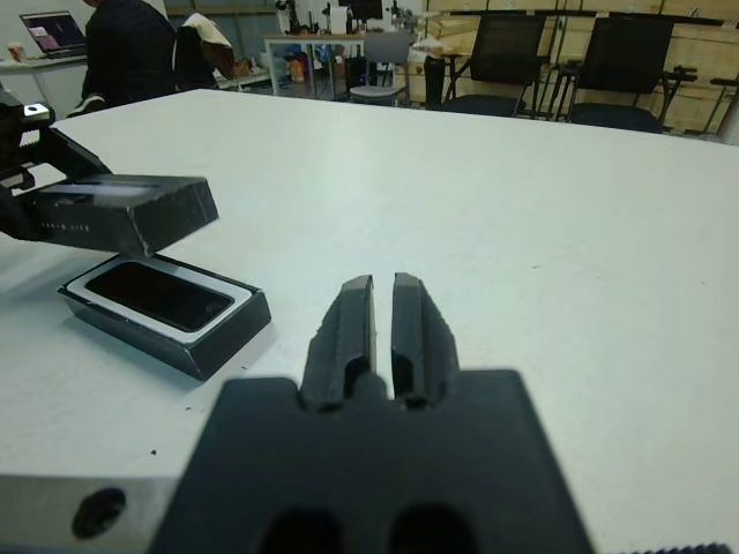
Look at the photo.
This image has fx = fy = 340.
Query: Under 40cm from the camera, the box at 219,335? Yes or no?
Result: Yes
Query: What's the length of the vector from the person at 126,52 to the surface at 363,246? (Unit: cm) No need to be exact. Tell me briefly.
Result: Straight line: 184cm.
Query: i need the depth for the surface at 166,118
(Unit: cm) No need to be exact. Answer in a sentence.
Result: The camera is 58cm from the surface at 166,118.
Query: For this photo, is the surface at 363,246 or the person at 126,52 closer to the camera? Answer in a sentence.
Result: The nearer one is the surface at 363,246.
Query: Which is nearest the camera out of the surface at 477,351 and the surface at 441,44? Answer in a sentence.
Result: The surface at 477,351 is closer.
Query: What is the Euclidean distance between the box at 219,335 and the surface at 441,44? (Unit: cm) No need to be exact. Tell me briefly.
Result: Just about 296cm.
